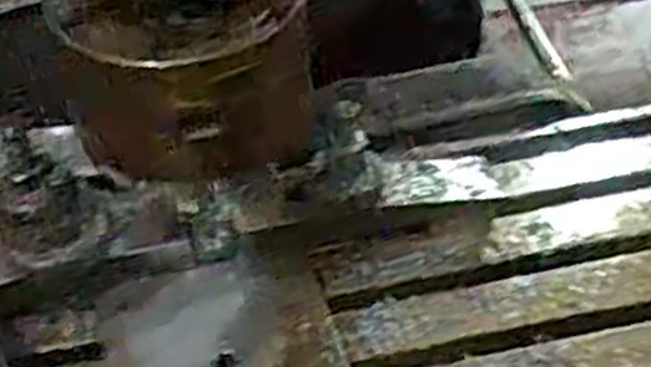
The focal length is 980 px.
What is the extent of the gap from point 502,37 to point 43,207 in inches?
15.10

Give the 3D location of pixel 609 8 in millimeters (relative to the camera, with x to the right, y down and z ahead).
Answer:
(569, -352, 2062)

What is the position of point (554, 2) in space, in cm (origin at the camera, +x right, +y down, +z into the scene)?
(45.6, -36.2, 203.9)

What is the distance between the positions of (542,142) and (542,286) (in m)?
0.130

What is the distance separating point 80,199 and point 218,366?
4.80 inches

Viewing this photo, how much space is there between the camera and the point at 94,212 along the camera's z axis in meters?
0.546

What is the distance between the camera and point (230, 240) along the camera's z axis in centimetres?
57.4

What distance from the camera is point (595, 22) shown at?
2.085 metres

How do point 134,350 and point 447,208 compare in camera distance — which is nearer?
point 134,350

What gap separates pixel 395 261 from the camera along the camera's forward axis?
0.593m

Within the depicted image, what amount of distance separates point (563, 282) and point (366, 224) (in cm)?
12.7

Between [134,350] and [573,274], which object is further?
[573,274]

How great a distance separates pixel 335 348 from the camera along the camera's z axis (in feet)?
1.762

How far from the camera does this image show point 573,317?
1.929 feet

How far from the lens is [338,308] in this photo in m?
0.578

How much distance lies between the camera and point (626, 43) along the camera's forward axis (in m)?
2.095

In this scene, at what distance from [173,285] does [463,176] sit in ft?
0.612

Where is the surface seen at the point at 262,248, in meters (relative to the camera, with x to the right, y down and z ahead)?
(-0.037, 0.039, 0.578)

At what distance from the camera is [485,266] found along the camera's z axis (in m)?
0.606

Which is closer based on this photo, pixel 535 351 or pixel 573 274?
pixel 535 351

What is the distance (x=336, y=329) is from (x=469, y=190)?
122 mm
